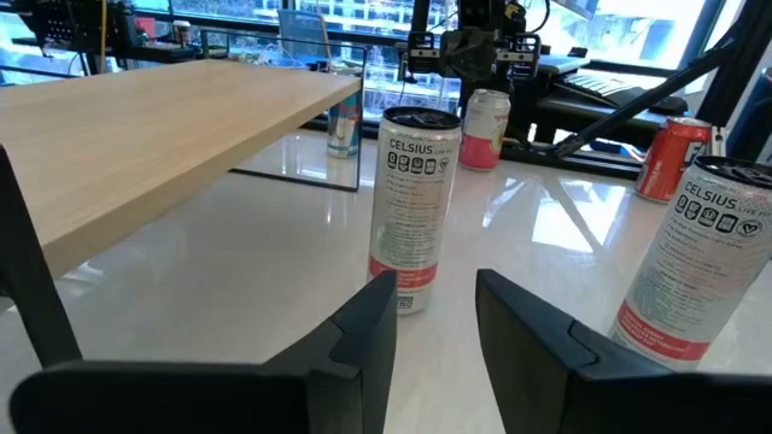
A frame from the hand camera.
* **tool tip to the black-topped can located at (x=419, y=133):** 156 mm
